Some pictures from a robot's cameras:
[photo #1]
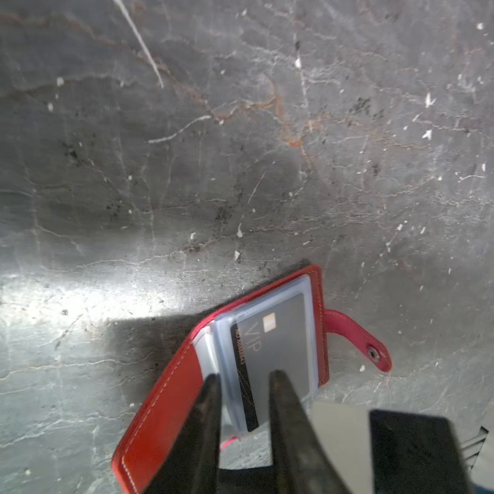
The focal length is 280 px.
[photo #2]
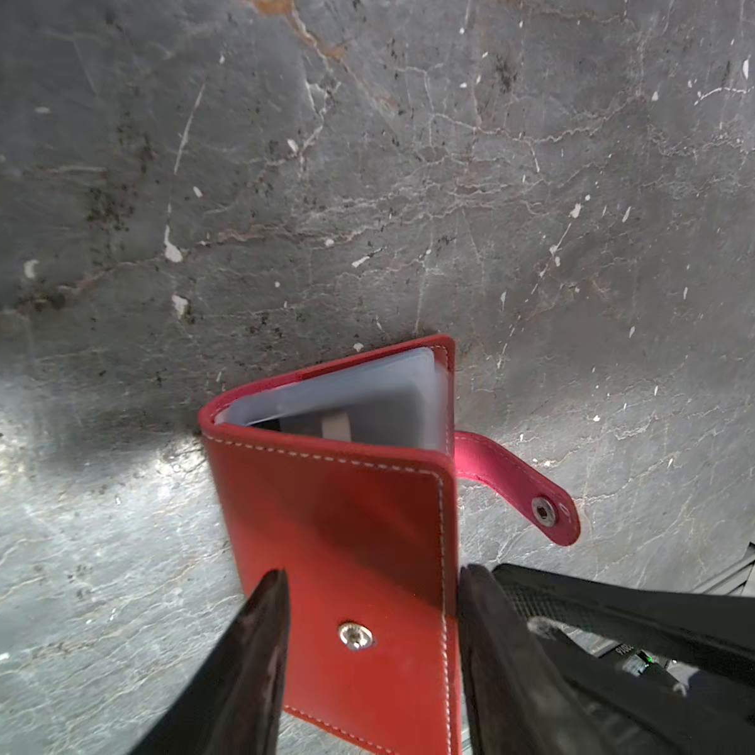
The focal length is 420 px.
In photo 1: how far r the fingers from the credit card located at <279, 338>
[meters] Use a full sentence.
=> The fingertips are 0.093 meters from the credit card located at <279, 338>.
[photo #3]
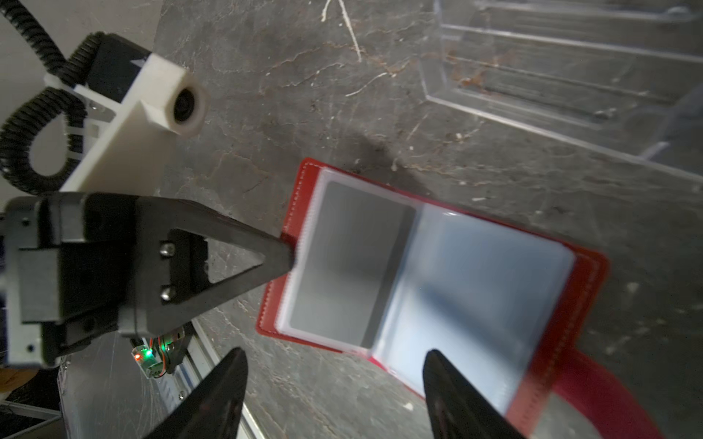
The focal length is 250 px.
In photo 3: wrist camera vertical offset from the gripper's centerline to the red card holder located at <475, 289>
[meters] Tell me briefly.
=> Estimate: 0.001 meters up.
